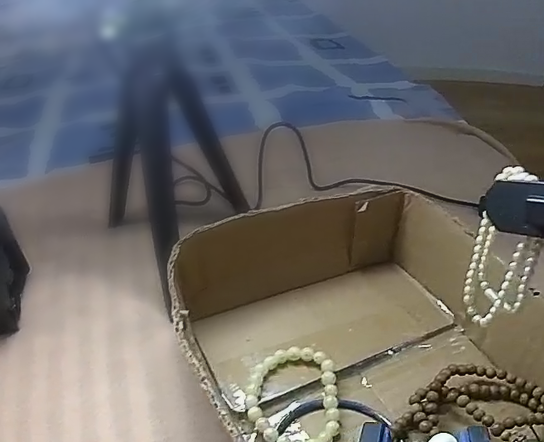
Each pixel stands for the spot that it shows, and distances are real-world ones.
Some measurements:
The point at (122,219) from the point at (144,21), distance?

0.185 metres

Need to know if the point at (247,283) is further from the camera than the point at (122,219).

no

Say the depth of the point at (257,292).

0.330 metres

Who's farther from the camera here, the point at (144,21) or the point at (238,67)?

the point at (238,67)

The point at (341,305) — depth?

0.325 metres

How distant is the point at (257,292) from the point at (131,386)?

0.101 metres

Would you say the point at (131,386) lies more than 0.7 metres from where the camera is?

no

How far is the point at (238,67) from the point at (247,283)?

0.573 metres

